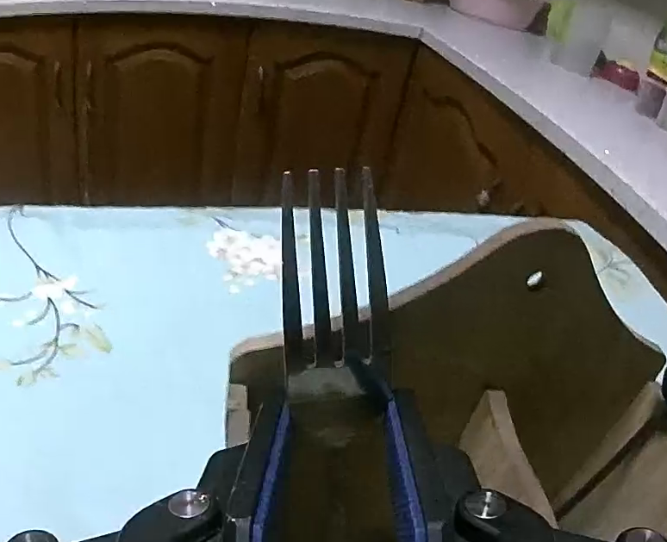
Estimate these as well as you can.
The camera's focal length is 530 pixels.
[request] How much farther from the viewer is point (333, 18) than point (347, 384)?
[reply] Roughly 88.7 centimetres farther from the camera.
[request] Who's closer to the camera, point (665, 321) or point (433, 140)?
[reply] That's point (665, 321).
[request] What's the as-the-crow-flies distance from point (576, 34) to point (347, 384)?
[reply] About 113.8 centimetres apart.
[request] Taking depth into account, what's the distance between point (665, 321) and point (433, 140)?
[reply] Around 68.3 centimetres, point to point.
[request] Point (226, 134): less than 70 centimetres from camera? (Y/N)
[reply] N.
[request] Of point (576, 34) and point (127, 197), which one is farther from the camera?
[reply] Point (127, 197) is the more distant one.
